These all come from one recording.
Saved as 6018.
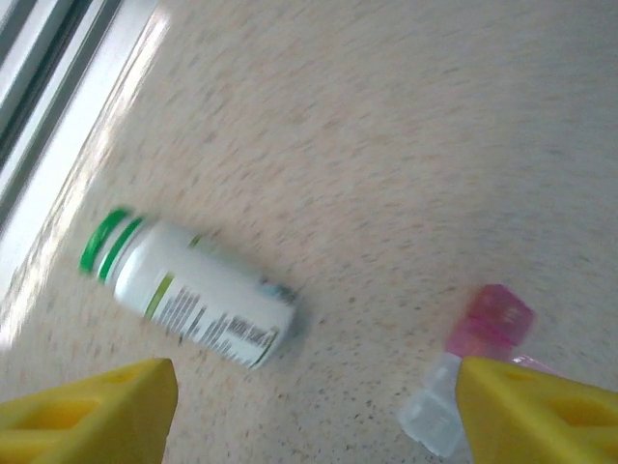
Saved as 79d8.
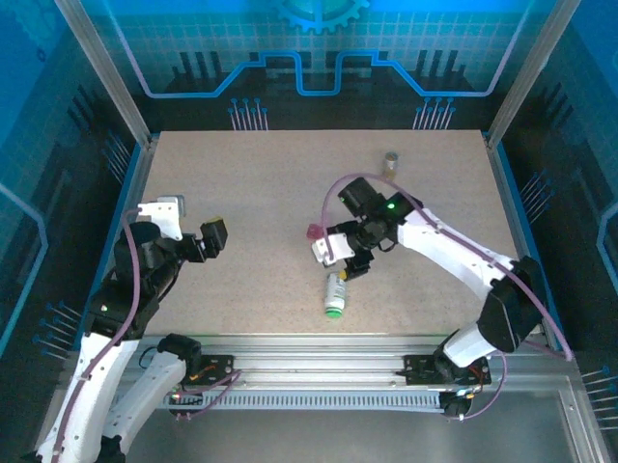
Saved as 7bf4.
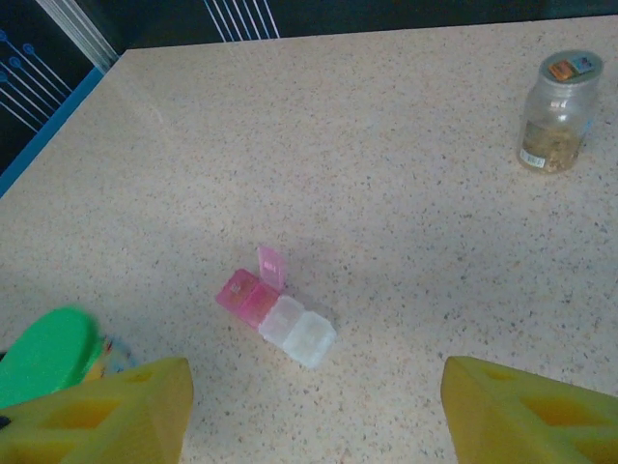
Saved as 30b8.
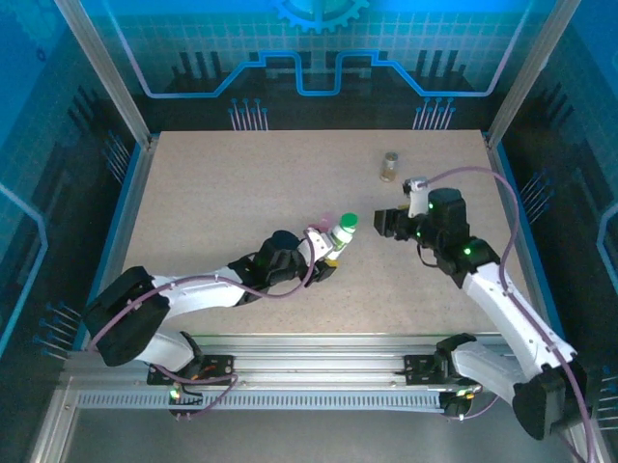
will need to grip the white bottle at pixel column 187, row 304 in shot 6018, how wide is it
0.049 metres
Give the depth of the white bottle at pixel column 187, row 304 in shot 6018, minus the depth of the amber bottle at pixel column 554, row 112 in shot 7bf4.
-0.101 metres
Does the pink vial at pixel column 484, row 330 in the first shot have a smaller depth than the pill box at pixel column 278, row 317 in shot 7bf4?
Yes
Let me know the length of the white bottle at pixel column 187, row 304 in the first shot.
0.107 metres
